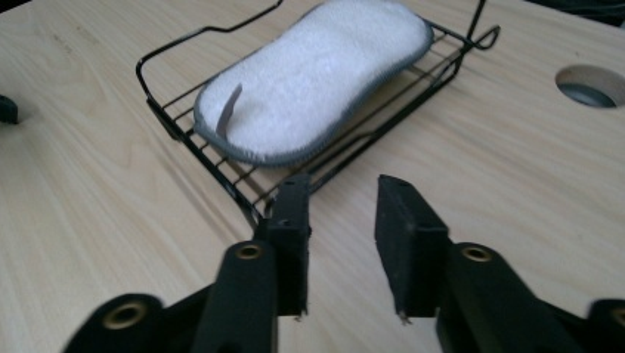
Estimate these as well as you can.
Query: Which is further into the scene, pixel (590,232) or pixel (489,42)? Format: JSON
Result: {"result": "pixel (489,42)"}
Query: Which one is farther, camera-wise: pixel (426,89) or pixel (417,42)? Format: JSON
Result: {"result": "pixel (426,89)"}
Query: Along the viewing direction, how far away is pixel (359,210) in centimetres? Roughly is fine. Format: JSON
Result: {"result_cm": 19}
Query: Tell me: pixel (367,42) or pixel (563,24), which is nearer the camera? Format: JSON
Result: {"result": "pixel (367,42)"}
